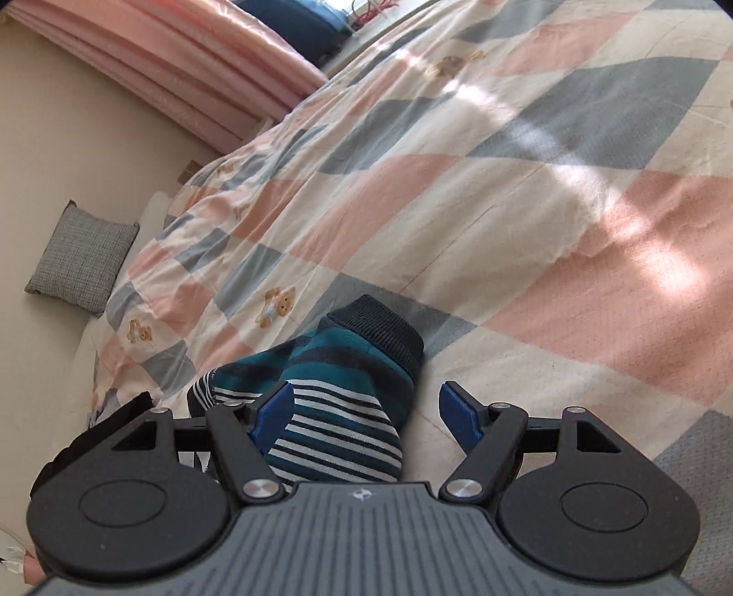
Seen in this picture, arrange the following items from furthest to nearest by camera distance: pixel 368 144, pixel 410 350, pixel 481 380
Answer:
pixel 368 144 > pixel 410 350 > pixel 481 380

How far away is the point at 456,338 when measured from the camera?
19.5 centimetres

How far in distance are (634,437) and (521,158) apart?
19.3 cm

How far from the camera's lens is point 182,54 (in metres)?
1.012

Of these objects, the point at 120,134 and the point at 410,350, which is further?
the point at 120,134

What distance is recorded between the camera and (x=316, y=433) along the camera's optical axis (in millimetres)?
171

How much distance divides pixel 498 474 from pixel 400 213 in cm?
23.9

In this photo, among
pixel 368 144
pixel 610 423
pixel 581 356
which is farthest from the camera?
pixel 368 144

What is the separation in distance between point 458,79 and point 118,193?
4.984 feet

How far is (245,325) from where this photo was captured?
0.416m

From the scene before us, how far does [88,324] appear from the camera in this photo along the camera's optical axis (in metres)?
0.961

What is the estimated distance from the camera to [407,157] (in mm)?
296

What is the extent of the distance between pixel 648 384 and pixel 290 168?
558mm

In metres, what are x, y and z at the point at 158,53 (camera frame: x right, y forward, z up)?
(-0.908, 0.983, 1.145)

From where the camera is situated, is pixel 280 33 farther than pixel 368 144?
Yes

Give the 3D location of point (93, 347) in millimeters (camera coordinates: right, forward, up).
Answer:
(-948, 922, -127)

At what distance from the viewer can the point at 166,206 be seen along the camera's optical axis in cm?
120.9

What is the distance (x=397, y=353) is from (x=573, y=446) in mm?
133

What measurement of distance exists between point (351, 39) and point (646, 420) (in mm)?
1801

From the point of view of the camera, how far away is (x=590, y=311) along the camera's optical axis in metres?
0.139

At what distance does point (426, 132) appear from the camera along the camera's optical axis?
0.297 meters

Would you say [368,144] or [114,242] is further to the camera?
[114,242]

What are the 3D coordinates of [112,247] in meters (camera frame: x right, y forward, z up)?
(-0.952, 1.031, 0.243)
